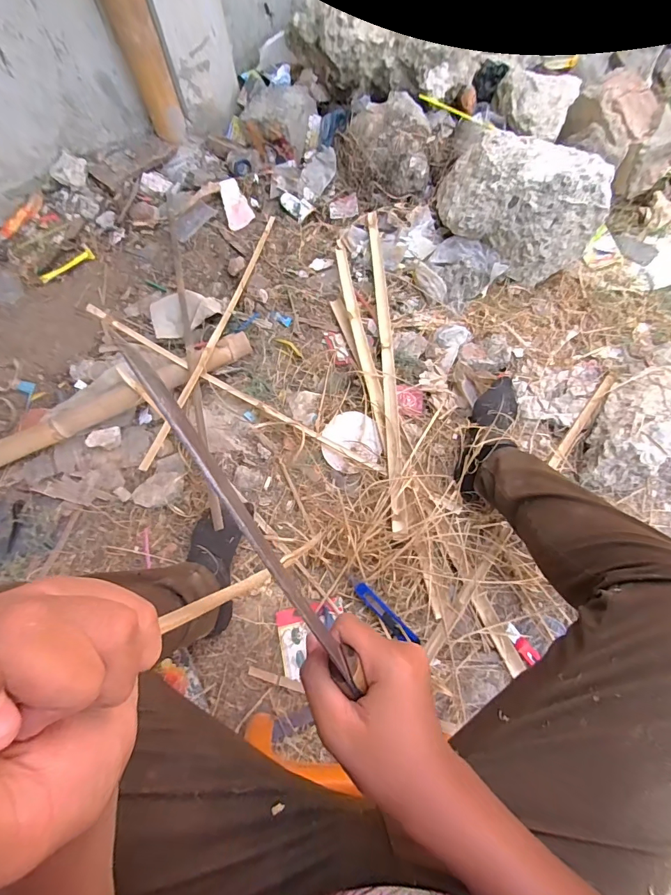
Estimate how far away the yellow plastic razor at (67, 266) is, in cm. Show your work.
Opposite edges: (39, 279), (92, 252)
Actual size across the view ≈ 14.9 cm
Size in pixels = sqrt((92 - 39)^2 + (279 - 252)^2) = 59 px
Focal length ≈ 410 px
Depth = focal length * actual size / size in pixels = 410 * 14.9 / 59 = 103.5 cm
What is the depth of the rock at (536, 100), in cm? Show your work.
Opposite edges: (495, 94), (569, 110)
Actual size across the view ≈ 18.6 cm
Size in pixels = sqrt((569 - 495)^2 + (110 - 94)^2) = 76 px
Depth = focal length * actual size / size in pixels = 410 * 18.6 / 76 = 100.3 cm
